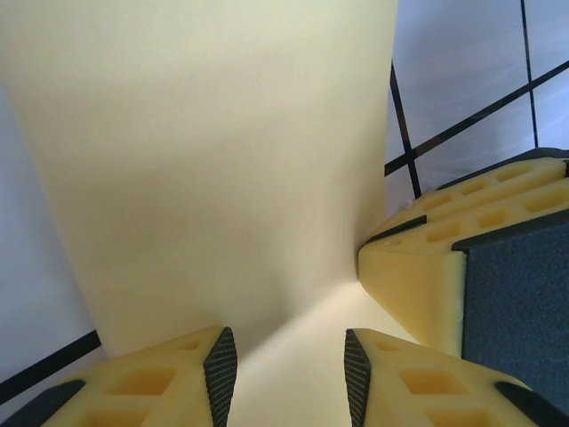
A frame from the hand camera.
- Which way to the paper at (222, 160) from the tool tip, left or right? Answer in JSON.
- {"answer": "left"}
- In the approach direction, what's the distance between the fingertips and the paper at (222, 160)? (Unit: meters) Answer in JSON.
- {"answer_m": 0.014}
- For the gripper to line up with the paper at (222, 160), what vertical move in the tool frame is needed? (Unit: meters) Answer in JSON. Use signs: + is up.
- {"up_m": 0.046}
